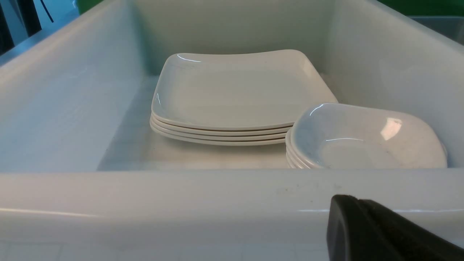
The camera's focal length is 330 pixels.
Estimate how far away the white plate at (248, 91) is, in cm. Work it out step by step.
Real span ≈ 24.5 cm
Edges: (154, 94), (328, 88)
Span in the image = √((328 - 154)² + (94 - 88)²) = 174 px
Depth = focal length × real span / span in the image = 330 × 24.5 / 174 = 46.5 cm
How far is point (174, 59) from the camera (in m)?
0.538
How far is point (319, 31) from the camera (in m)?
0.566
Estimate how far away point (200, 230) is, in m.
0.131
